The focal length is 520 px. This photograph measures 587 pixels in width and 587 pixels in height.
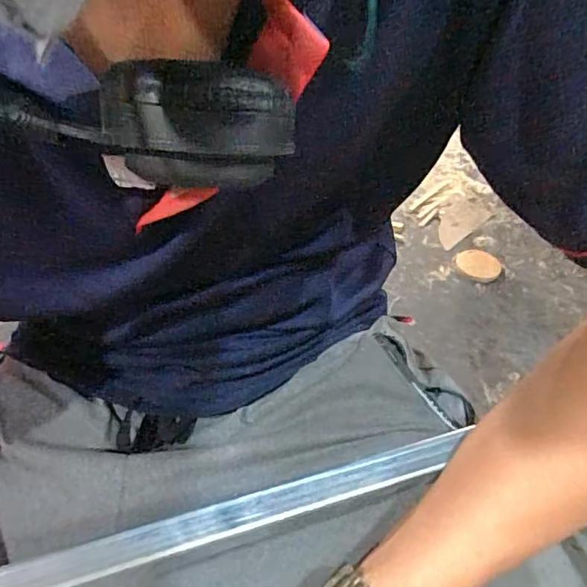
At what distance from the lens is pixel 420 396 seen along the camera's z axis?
379 mm

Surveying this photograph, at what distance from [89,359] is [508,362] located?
0.651 m

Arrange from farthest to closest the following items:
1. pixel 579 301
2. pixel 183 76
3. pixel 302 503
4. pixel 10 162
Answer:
pixel 579 301
pixel 302 503
pixel 10 162
pixel 183 76

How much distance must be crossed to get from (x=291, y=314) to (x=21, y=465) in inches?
8.83

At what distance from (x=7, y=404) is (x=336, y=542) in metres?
0.269

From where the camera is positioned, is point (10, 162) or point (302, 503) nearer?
point (10, 162)

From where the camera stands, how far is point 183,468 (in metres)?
0.367

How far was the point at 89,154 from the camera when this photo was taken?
0.237m

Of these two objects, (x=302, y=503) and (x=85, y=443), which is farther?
(x=85, y=443)

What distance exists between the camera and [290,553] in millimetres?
339

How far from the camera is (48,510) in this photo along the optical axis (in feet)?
1.183

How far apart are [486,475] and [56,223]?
0.844ft

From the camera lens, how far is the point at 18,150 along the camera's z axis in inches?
9.10

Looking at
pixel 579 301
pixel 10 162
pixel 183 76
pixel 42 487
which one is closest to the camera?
pixel 183 76

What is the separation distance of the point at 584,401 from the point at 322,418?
0.572 feet

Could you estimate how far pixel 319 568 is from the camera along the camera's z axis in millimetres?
329

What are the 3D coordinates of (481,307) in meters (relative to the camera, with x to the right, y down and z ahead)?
(0.335, 0.025, 0.927)

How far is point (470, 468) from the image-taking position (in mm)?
274

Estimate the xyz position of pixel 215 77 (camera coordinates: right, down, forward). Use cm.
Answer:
(-2.6, -7.1, 17.2)

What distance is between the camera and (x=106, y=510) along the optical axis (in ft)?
1.179

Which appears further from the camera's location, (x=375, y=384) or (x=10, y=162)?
(x=375, y=384)

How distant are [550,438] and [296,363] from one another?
211mm

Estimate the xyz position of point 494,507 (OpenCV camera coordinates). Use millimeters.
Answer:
(97, 104, 253)
